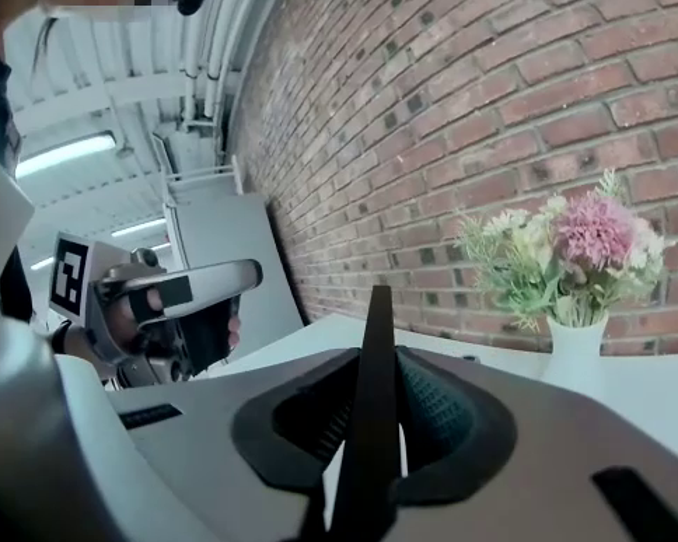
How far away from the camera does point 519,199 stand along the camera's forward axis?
0.285 m

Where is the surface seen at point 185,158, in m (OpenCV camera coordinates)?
(-2.019, -1.338, 2.281)

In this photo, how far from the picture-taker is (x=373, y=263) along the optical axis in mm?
698

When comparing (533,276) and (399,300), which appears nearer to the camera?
(533,276)

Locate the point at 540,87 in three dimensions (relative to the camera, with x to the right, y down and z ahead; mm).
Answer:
(319, -296, 174)

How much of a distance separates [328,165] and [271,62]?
0.883 m

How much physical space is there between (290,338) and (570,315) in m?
0.956

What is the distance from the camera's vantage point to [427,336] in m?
0.578

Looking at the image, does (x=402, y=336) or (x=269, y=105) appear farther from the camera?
(x=269, y=105)

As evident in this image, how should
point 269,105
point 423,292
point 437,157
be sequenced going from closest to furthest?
point 437,157, point 423,292, point 269,105

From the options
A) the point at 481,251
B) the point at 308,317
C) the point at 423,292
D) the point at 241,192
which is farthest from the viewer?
the point at 241,192

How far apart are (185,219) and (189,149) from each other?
1.834 meters

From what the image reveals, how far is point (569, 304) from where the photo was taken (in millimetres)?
120

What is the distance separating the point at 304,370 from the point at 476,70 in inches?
20.29

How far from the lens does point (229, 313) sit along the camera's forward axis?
198 millimetres

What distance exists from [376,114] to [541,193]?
0.450 metres

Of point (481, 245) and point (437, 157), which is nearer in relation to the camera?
point (481, 245)

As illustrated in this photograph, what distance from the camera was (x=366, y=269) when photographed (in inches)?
29.17

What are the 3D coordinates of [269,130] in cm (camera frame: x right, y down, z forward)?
(-43.8, -80.5, 109.5)

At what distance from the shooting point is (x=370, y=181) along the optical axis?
22.83 inches

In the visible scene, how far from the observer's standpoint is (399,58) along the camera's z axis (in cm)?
35.1

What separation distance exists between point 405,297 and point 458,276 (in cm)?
20.3

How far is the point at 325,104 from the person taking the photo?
62.6 cm
